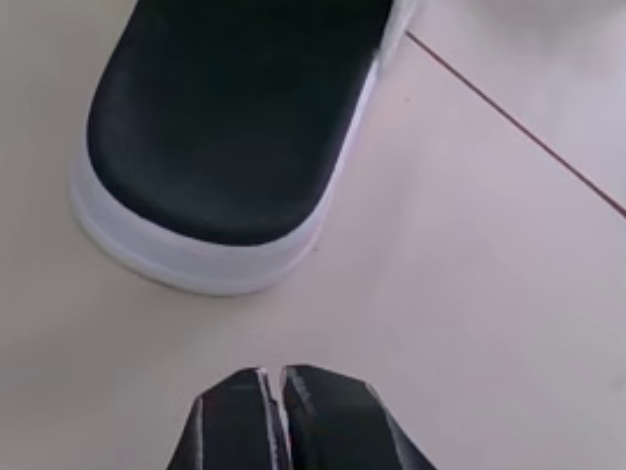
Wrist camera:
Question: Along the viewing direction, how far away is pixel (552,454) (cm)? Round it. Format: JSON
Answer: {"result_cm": 23}

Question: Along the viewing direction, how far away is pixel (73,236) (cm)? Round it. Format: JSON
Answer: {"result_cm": 22}

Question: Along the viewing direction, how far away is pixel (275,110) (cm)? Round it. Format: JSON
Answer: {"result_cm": 25}

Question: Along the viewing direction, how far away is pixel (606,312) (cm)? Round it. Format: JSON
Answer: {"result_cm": 27}

